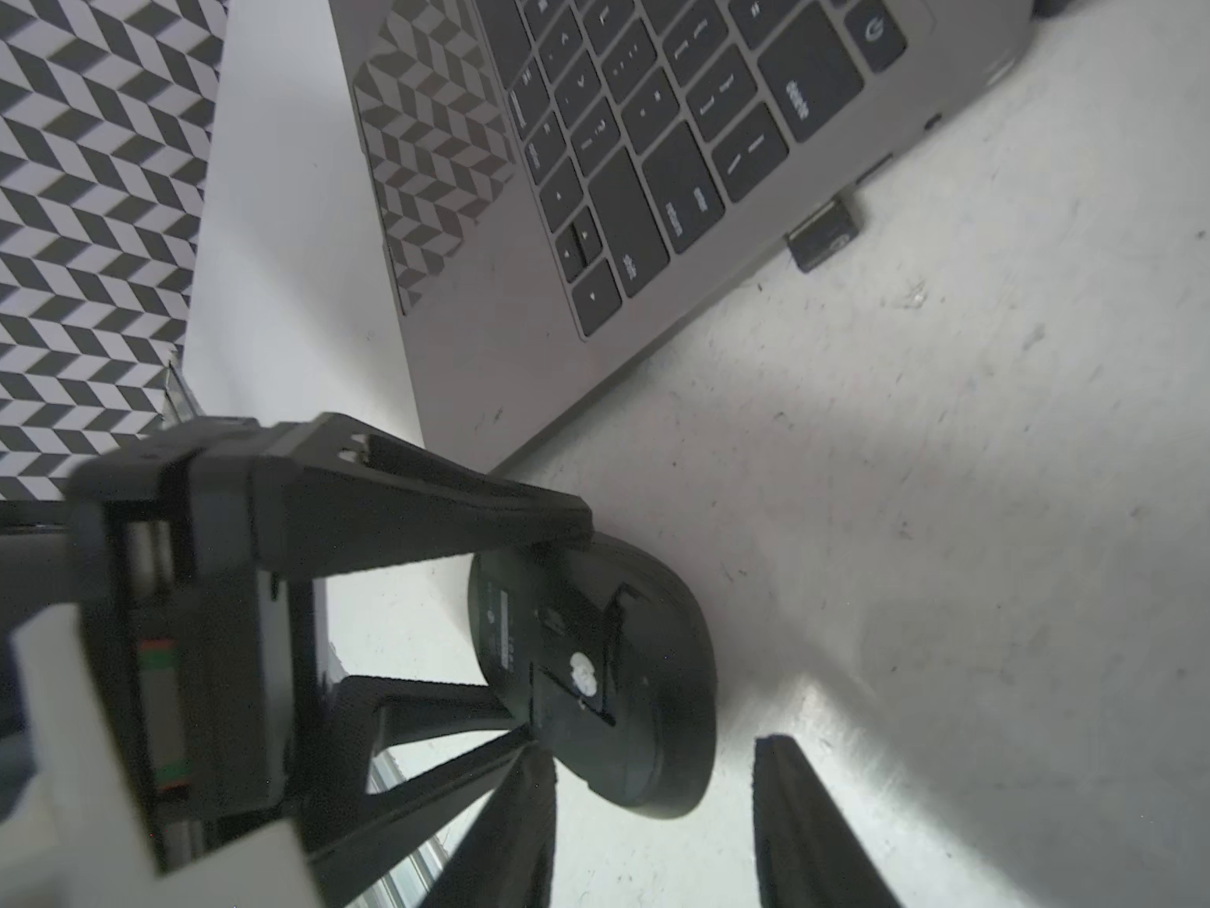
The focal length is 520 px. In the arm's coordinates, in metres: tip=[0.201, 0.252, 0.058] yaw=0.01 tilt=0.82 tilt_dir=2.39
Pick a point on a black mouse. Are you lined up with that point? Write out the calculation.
Black mouse: pixel (639, 659)
Going straight down, the gripper lands at: (697, 691)
Error right in the image ≈ -0.011 m
Error up in the image ≈ 0.006 m
Image right, in the arm's axes = (cos(yaw), sin(yaw)) = (cos(0.01), sin(0.01)) = (1.000, 0.010)
Image up, in the arm's axes = (-sin(yaw), cos(yaw)) = (-0.010, 1.000)
Move = error right × image right + error up × image up = -0.011 × (1.000, 0.010) + 0.006 × (-0.010, 1.000) = (-0.011, 0.006) m
Target = tip + move = (0.201, 0.252) + (-0.011, 0.006) = (0.190, 0.258) m
Distance to move = √((-0.011)² + 0.006²) = 0.013 m
Lined up (within 0.02 m)? 0.013 < 0.02, so yes
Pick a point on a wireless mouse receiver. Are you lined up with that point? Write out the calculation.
Wireless mouse receiver: pixel (828, 233)
Going straight down, the gripper lands at: (697, 691)
Error right in the image ≈ 0.031 m
Error up in the image ≈ 0.097 m
Image right, in the arm's axes = (cos(yaw), sin(yaw)) = (cos(0.01), sin(0.01)) = (1.000, 0.010)
Image up, in the arm's axes = (-sin(yaw), cos(yaw)) = (-0.010, 1.000)
Move = error right × image right + error up × image up = 0.031 × (1.000, 0.010) + 0.097 × (-0.010, 1.000) = (0.030, 0.097) m
Target = tip + move = (0.201, 0.252) + (0.030, 0.097) = (0.231, 0.349) m
Distance to move = √(0.030² + 0.097²) = 0.102 m
Lined up (within 0.02 m)? 0.102 ≥ 0.02, so no
